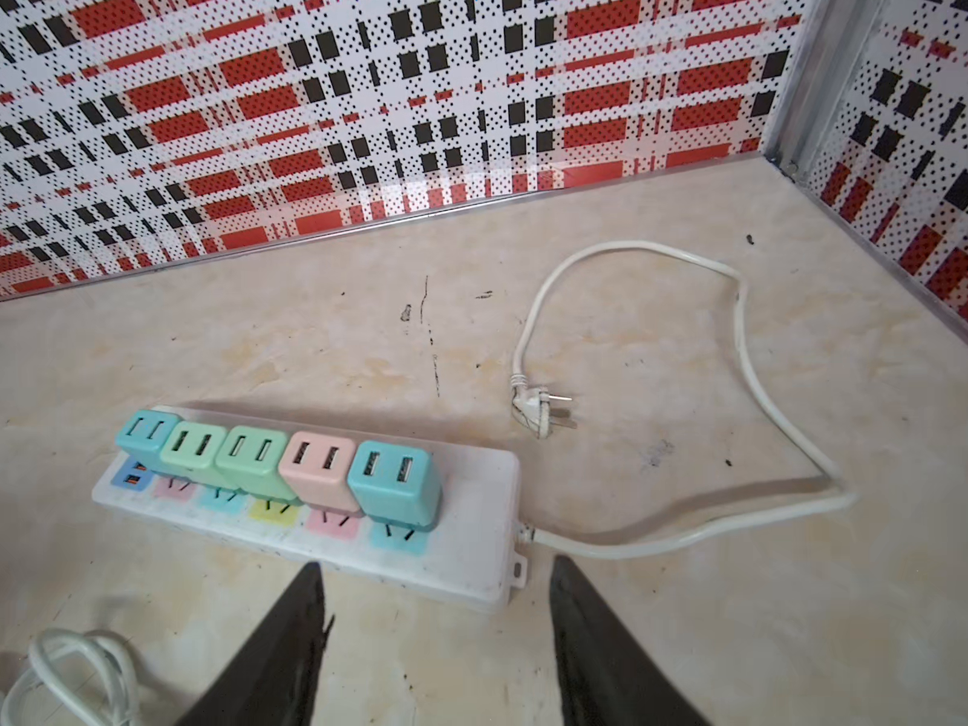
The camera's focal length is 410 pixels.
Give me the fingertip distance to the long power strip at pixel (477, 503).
~139 mm.
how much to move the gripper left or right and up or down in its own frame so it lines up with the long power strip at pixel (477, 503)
Right by 28 mm; down by 85 mm.
